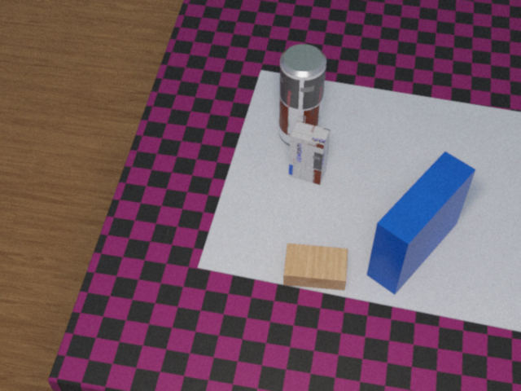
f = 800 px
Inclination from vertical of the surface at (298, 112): 0°
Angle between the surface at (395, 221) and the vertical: 90°
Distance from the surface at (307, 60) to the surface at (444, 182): 8.3 inches
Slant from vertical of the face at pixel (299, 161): 0°
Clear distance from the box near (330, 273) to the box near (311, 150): 4.0 inches
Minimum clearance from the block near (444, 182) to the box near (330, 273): 0.9 inches
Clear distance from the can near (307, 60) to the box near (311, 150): 0.8 inches
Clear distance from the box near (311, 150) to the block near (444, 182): 4.6 inches
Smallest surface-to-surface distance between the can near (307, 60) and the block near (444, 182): 6.4 inches
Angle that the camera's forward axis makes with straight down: 36°
